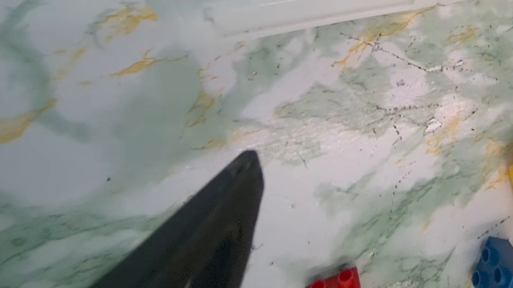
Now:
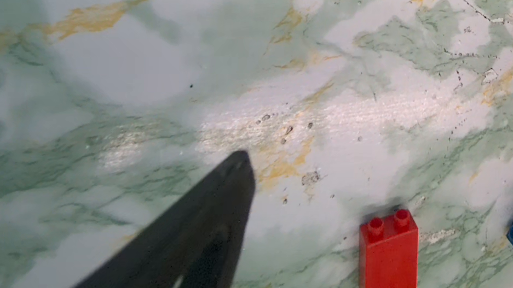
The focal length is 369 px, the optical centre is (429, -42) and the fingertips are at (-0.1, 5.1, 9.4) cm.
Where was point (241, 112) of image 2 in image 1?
[163, 196]
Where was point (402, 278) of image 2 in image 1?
out of view
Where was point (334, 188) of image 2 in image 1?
[272, 255]
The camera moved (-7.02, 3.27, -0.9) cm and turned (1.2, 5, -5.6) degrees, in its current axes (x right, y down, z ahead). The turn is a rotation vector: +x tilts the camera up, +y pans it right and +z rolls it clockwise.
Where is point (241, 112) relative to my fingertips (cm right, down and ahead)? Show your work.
Match in image 1: (163, 196)
Lens distortion: small
Corrected for the turn = (163, 196) rotated by (-1.2, -5, 5.6) degrees = (81, 194)
Parallax in x = 81 − 241 = -160 px
Pixels from centre = 81 − 429 = -348 px
Depth = (focal length × move right − pixels from centre × move ahead) / parallax = (369 × (-7.02) − (-348) × (-0.9)) / (-160) = (-2590.38 − 313.2) / (-160) = -2903.58 / (-160) = 18.1 cm
Right of the camera ≈ -9.3 cm
Down from the camera ≈ 7.1 cm
From the fingertips = (right, down, depth) − fingertips = (-9.3, 7.1, 18.1) − (-0.1, 5.1, 9.4) = (-9.2, 2.0, 8.7) cm
Would the fingertips close on that exact spot? no
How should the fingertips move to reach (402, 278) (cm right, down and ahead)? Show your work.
Match in image 1: out of view, so can't triangulate
Depth ≈ 21.7 cm
Right of the camera ≈ -1.7 cm
Down from the camera ≈ 17.7 cm
From the fingertips = (right, down, depth) − fingertips = (-1.7, 17.7, 21.7) − (-0.1, 5.1, 9.4) = (-1.6, 12.6, 12.3) cm
Would the fingertips close on that exact spot? no
